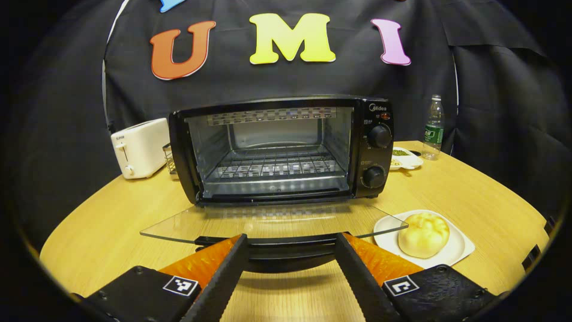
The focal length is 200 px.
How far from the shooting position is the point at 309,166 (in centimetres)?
36.2

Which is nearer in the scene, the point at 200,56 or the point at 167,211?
the point at 167,211

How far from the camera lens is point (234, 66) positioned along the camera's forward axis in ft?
2.001

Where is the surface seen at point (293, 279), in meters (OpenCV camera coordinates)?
(0.007, 0.147, 0.174)

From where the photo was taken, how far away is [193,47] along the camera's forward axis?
56.3 centimetres

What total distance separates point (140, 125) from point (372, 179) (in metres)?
0.664

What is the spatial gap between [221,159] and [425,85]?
88.4 cm

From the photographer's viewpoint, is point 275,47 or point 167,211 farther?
point 275,47

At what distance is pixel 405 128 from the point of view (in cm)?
71.3

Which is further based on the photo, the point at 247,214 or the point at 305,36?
the point at 305,36

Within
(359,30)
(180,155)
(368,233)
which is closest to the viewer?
(368,233)

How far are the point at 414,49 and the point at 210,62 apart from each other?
34.44 inches

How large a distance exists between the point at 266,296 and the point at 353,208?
206 mm

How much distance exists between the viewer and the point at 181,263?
8.9 centimetres

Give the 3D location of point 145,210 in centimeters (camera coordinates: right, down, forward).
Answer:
(-28.0, 11.0, 29.3)

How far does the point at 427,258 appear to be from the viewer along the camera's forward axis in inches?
6.25

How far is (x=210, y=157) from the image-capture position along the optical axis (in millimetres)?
330

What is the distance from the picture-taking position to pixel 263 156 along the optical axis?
43.4 centimetres

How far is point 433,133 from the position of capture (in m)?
0.404

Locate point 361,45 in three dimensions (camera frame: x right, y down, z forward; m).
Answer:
(0.294, -0.523, 0.587)

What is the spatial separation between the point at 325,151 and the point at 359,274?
366mm

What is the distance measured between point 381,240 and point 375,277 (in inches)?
6.42

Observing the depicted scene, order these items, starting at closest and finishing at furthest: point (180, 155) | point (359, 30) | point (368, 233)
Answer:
1. point (368, 233)
2. point (180, 155)
3. point (359, 30)
